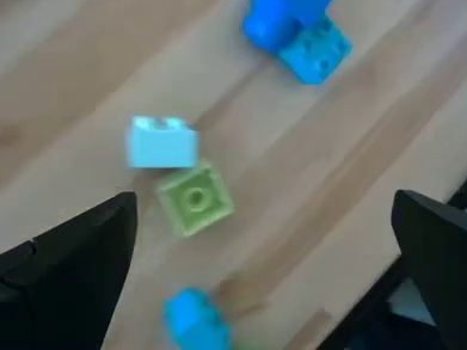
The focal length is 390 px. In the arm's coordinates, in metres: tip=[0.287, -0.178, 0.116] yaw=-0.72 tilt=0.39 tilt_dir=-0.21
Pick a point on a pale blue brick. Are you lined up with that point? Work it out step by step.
Pale blue brick: pixel (163, 143)
Spot straight below the gripper: (190, 146)
Error right in the image ≈ -0.014 m
Error up in the image ≈ 0.002 m
Image right, in the arm's axes = (cos(yaw), sin(yaw)) = (cos(-0.72), sin(-0.72)) = (0.752, -0.659)
Image up, in the arm's axes = (-sin(yaw), cos(yaw)) = (0.659, 0.752)
Move = error right × image right + error up × image up = -0.014 × (0.752, -0.659) + 0.002 × (0.659, 0.752) = (-0.009, 0.011) m
Goal = tip + move = (0.287, -0.178) + (-0.009, 0.011) = (0.278, -0.167) m
Length of the move = √((-0.009)² + 0.011²) = 0.014 m
Lined up (within 0.02 m)? 0.014 < 0.02, so yes
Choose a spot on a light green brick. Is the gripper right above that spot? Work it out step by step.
Light green brick: pixel (195, 198)
Spot straight below the gripper: (190, 146)
Error right in the image ≈ 0.004 m
Error up in the image ≈ -0.032 m
Image right, in the arm's axes = (cos(yaw), sin(yaw)) = (cos(-0.72), sin(-0.72)) = (0.752, -0.659)
Image up, in the arm's axes = (-sin(yaw), cos(yaw)) = (0.659, 0.752)
Move = error right × image right + error up × image up = 0.004 × (0.752, -0.659) + (-0.032) × (0.659, 0.752) = (-0.018, -0.027) m
Goal = tip + move = (0.287, -0.178) + (-0.018, -0.027) = (0.269, -0.205) m
Length of the move = √((-0.018)² + (-0.027)²) = 0.032 m
Lined up (within 0.02 m)? 0.032 ≥ 0.02, so no
